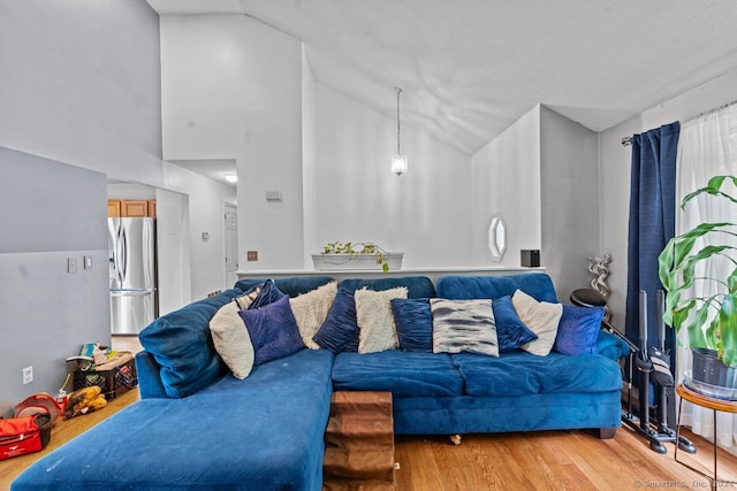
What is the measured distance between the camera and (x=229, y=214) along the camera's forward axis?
6.44 meters

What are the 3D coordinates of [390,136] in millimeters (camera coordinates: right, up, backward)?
(333, 1621, -5723)

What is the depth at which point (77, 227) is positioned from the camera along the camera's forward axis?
3287 millimetres

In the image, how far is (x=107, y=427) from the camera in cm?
158

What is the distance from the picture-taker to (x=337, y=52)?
424 cm

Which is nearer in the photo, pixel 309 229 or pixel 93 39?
pixel 93 39

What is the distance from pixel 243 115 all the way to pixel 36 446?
3375 mm

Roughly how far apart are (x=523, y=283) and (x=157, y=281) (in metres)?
4.50

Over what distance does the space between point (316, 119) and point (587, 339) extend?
4.54m

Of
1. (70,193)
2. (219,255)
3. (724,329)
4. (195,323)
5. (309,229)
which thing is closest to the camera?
(724,329)

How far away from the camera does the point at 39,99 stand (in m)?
2.83

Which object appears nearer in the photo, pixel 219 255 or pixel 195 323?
pixel 195 323

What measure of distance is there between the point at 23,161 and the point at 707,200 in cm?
452

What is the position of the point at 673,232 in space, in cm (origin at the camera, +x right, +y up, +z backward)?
(203, 8, -257)

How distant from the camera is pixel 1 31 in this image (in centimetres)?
255

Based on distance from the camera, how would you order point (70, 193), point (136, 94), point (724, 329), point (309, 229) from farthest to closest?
point (309, 229), point (136, 94), point (70, 193), point (724, 329)

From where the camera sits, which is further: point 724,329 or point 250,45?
point 250,45

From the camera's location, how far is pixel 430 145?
5766 mm

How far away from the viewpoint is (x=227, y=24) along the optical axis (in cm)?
431

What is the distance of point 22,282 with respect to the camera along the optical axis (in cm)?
273

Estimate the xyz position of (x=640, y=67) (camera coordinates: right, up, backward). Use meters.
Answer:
(1.72, 1.13, -2.44)

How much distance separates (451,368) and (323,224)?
12.1 ft

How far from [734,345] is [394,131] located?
4749mm
